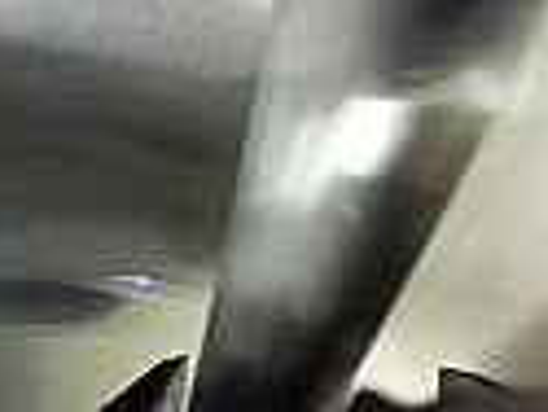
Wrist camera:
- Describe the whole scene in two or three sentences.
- A shiny, metallic-looking cylindrical object runs diagonally through the middle of the view, with bright reflections and dark bands on its surface. Behind it are a large blurry grey area on the left and a pale surface with a thin dark line on the right. Dark angular shapes show along the bottom edge, and a small purple glint appears on the left.
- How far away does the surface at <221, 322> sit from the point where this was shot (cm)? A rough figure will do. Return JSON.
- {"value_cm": 8}
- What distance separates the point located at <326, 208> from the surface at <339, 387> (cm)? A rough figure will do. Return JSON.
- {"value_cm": 4}
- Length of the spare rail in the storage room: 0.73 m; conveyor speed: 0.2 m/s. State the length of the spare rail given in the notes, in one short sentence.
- The spare rail is 0.73 m long.
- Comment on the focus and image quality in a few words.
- Blurry and low resolution, with bright glare.
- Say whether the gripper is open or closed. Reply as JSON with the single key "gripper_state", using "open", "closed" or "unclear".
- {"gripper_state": "unclear"}
